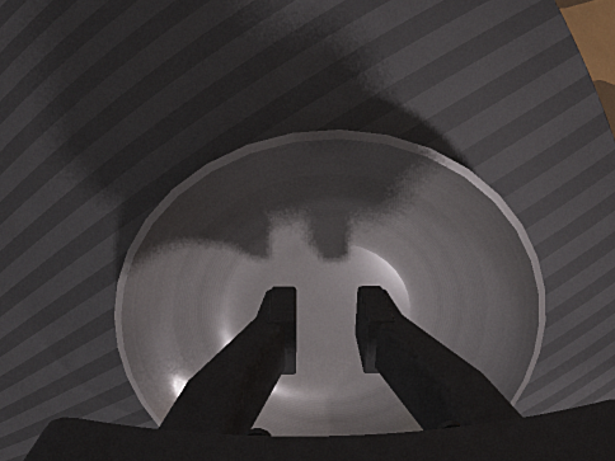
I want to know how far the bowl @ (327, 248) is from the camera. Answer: 191 mm.
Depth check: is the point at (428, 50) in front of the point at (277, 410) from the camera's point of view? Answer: Yes.
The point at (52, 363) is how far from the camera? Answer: 224 mm.
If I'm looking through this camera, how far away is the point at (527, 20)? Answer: 160 mm.
